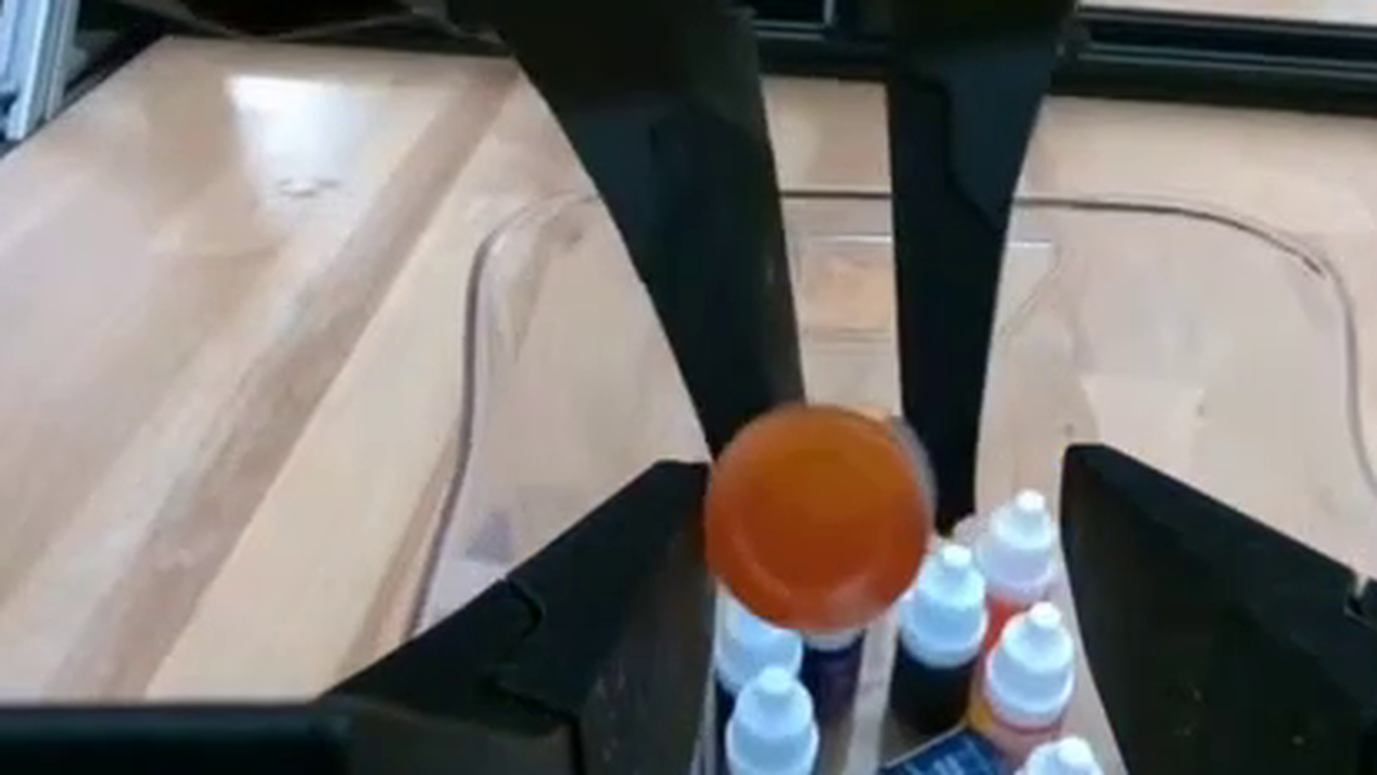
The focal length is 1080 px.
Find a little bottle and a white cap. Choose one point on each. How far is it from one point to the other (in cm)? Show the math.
Little bottle: pixel (773, 740), depth: about 19.8 cm
White cap: pixel (1032, 656), depth: about 20.6 cm
Gap across the image: about 5.1 cm
Depth gap = 20.6 - 19.8 = 0.8 cm
Distance = sqrt(gap across the image^2 + depth gap^2) = sqrt(5.1^2 + 0.8^2) = 5.2 cm
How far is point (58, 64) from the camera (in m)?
0.447
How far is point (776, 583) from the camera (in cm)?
9.4
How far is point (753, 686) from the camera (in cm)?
20.2
